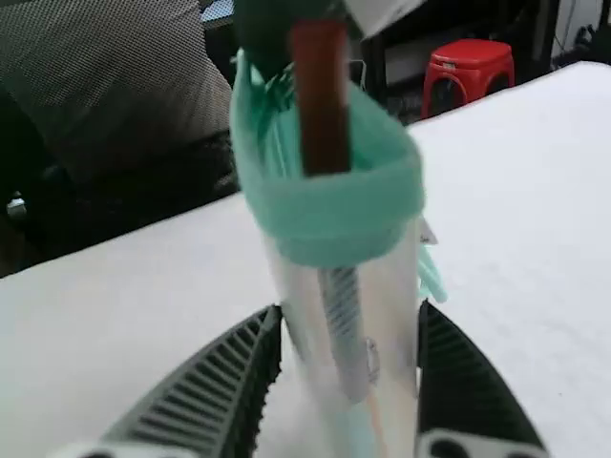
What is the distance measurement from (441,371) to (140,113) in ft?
2.045

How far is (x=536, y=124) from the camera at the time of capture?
20.59 inches

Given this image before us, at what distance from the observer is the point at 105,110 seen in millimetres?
600

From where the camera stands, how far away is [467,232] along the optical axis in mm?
378

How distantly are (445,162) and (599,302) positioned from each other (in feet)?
0.759

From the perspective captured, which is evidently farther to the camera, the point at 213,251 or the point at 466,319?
the point at 213,251

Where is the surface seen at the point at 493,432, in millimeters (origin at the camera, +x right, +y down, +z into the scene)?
(35, 38, 80)

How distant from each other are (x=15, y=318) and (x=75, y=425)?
163mm

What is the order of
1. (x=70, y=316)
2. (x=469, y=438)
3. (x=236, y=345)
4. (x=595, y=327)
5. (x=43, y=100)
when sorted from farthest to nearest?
1. (x=43, y=100)
2. (x=70, y=316)
3. (x=595, y=327)
4. (x=236, y=345)
5. (x=469, y=438)

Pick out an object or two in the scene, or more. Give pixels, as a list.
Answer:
- pen (319, 106)

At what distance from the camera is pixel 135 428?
8.1 cm

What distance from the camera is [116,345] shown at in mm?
343

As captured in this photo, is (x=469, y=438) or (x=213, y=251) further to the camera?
(x=213, y=251)

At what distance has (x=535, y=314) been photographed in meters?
0.297

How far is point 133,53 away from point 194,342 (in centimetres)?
42.1

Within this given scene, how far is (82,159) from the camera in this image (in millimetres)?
638

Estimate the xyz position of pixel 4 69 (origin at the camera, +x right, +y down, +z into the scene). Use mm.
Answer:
(-371, -198, 530)

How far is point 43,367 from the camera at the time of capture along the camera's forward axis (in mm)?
339
